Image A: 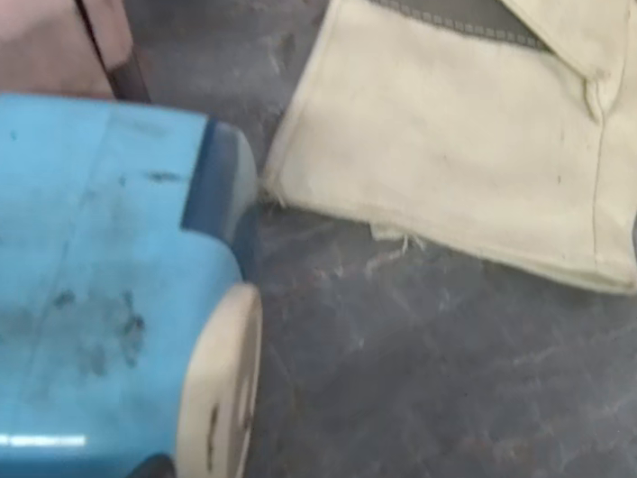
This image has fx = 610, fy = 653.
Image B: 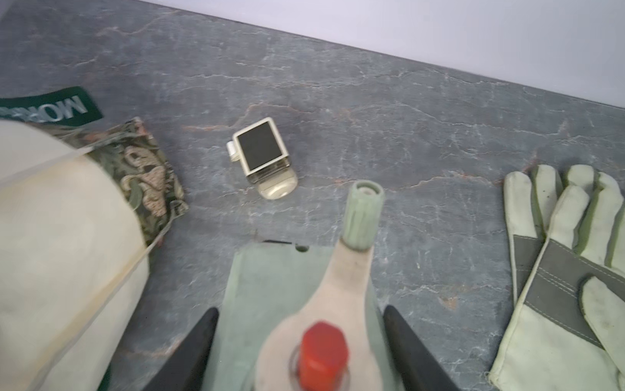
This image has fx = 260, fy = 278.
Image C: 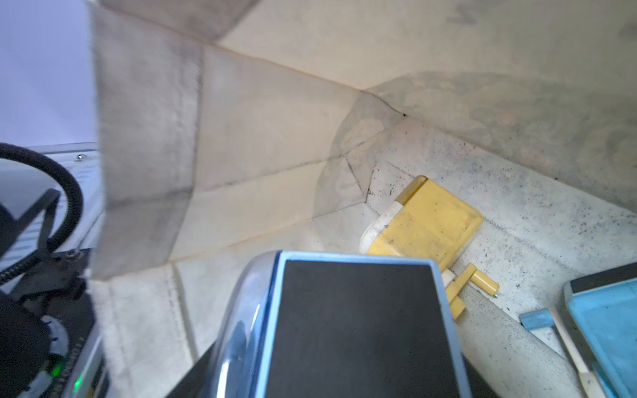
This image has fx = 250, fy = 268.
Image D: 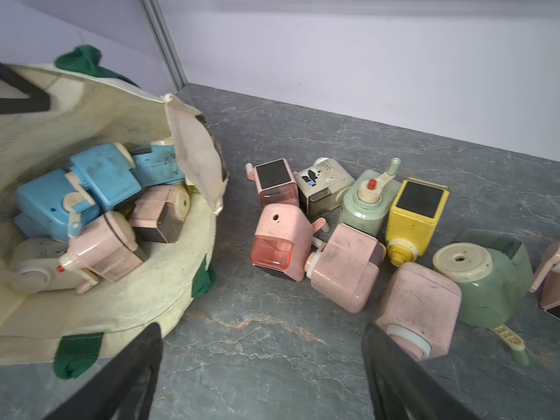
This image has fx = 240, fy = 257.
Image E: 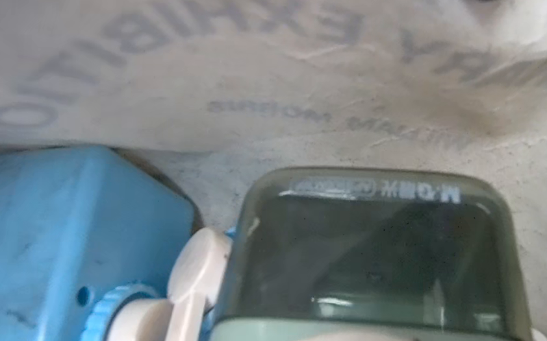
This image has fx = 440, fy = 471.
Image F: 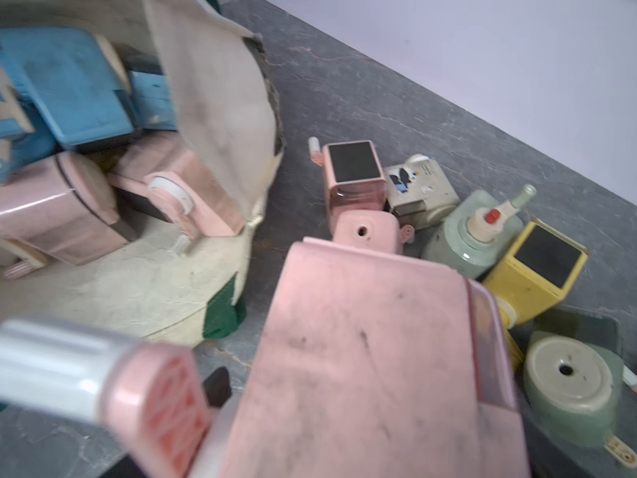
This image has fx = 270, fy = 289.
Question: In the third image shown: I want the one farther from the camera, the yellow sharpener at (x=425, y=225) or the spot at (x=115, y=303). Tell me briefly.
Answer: I'd go with the yellow sharpener at (x=425, y=225).

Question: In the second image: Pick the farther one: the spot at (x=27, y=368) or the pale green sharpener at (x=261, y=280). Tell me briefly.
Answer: Looks like the spot at (x=27, y=368).

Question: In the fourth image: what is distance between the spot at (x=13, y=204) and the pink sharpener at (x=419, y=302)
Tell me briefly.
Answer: I get 497mm.

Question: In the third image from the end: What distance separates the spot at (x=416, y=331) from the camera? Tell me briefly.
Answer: Close to 222mm.

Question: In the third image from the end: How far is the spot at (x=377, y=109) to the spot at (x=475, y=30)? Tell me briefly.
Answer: Roughly 164mm in a straight line.

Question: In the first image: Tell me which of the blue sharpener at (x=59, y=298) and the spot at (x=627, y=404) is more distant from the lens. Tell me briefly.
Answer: My answer is the spot at (x=627, y=404).

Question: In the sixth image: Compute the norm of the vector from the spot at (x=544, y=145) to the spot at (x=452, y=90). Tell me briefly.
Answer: Best guess: 155mm.

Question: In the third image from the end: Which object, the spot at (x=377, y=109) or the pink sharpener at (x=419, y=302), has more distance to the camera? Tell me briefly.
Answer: The farther one is the spot at (x=377, y=109).

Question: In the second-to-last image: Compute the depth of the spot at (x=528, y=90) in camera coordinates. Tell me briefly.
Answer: Around 98mm.

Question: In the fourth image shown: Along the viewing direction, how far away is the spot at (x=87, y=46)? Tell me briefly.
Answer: The depth is 184mm.

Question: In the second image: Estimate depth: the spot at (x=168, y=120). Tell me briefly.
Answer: Roughly 359mm.

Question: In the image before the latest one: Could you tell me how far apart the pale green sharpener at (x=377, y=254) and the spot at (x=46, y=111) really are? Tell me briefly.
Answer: Straight line: 78mm.

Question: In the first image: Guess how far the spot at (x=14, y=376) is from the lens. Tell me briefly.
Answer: Maybe 124mm.

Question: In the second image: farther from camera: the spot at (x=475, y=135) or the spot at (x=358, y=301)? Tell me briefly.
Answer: Looks like the spot at (x=475, y=135).

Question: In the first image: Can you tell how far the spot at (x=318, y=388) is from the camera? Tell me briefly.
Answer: About 176mm from the camera.

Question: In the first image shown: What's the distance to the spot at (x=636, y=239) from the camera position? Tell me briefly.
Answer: It's about 198mm away.

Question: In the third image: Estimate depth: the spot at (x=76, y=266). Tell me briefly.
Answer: It's about 226mm away.

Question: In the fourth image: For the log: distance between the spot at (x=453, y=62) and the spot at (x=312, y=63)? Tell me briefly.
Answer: They're about 237mm apart.

